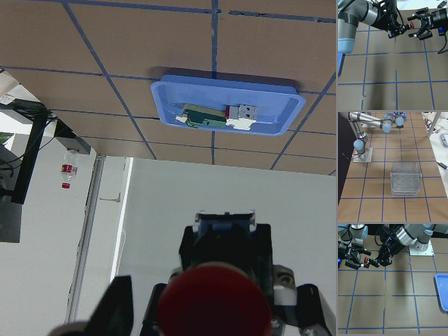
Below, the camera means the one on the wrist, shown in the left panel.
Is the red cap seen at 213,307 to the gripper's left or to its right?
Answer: Left, no doubt.
